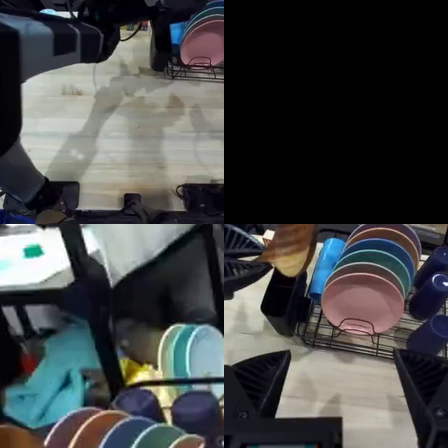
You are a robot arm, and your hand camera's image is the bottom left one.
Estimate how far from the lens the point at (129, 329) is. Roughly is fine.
89 inches
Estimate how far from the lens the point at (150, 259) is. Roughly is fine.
74 inches
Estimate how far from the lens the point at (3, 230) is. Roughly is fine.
107 inches
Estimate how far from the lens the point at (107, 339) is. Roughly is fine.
66 inches
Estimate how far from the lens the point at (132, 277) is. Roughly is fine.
71 inches
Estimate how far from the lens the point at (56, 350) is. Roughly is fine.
88 inches
